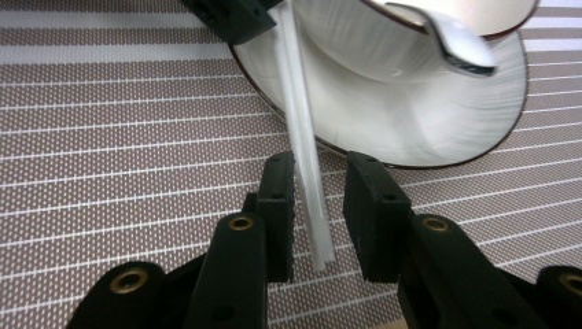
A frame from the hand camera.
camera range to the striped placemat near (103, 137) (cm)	14.3
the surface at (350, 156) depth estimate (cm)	9.8
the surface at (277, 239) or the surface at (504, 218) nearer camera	surface at (277, 239)
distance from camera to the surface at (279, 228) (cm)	7.5
